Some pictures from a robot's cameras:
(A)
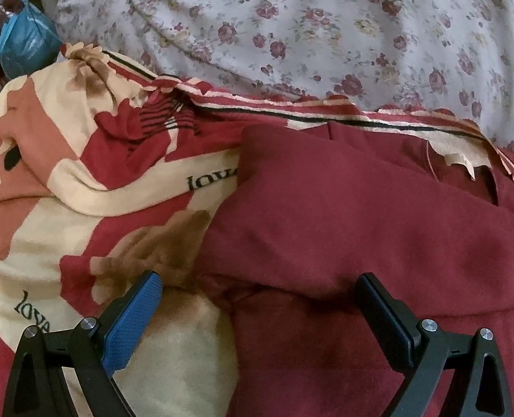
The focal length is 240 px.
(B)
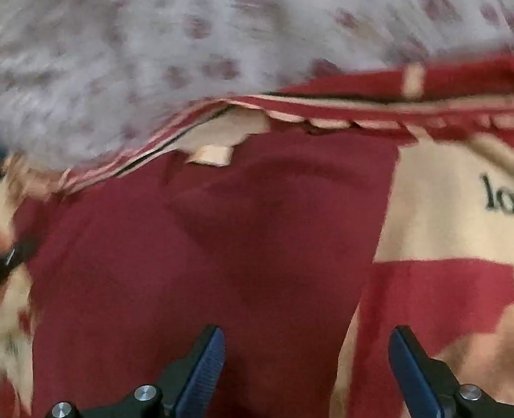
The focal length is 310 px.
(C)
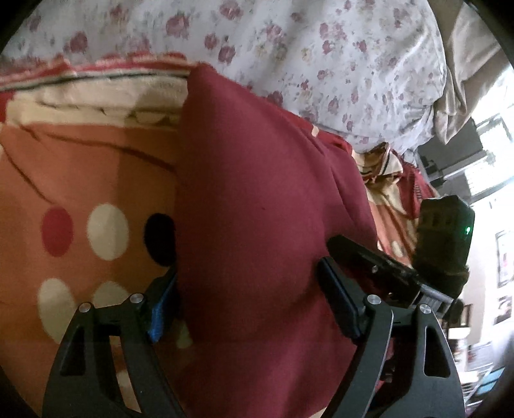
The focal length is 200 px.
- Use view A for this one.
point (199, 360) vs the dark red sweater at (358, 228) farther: the dark red sweater at (358, 228)
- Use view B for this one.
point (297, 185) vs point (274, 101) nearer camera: point (297, 185)
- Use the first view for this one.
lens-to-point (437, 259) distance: 11.5 cm
